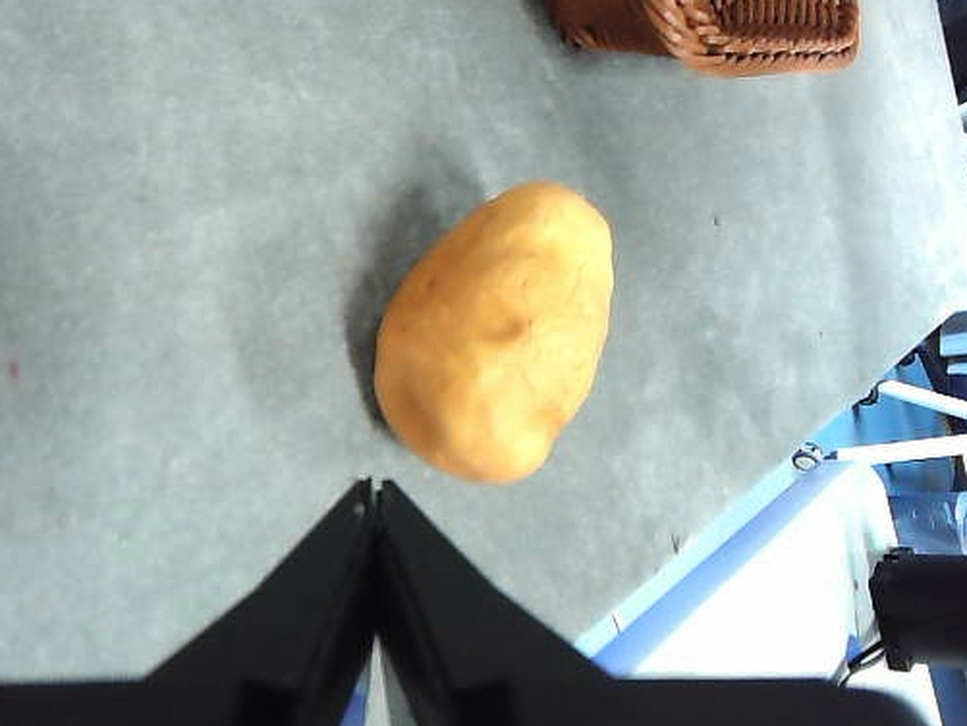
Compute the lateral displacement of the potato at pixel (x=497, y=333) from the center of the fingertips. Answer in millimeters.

33 to the right

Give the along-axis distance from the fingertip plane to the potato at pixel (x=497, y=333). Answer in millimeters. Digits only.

101

